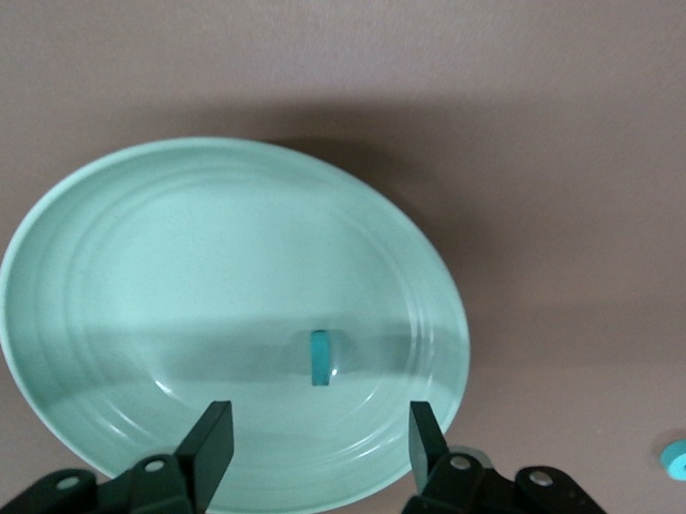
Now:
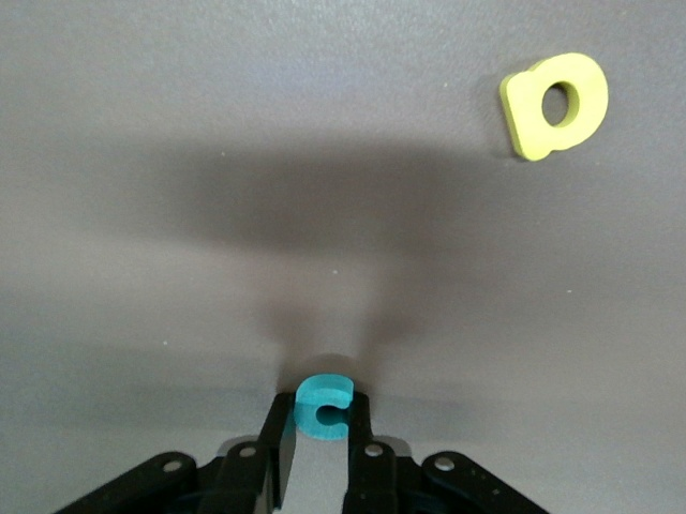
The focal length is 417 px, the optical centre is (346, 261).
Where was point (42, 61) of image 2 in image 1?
[575, 298]
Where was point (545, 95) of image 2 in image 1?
out of view
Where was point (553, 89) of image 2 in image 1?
out of view
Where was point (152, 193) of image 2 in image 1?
[620, 352]
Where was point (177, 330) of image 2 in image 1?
[611, 422]
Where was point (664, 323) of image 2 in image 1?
out of view
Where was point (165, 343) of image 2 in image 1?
[601, 430]
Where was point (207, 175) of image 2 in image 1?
[657, 339]
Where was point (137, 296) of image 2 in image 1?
[592, 407]
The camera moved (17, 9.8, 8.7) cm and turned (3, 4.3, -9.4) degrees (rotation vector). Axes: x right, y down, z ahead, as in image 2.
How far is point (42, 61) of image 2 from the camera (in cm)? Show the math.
Same point in image 1: (575, 298)
Lens distortion: small
Corrected for the turn = (575, 298) rotated by (-3, -4.3, 9.4) degrees = (527, 352)
Parallax in x = 527 - 42 = 485 px
Pixels from centre = 527 - 346 = 181 px
Depth = (focal length * move right - pixels from centre * move ahead) / parallax = (417 * 17 - 181 * 8.7) / 485 = (7089 - 1574.7) / 485 = 5514.3 / 485 = 11.4 cm
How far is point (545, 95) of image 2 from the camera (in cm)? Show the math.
Same point in image 1: out of view, so can't triangulate
Depth by eye: about 11.5 cm
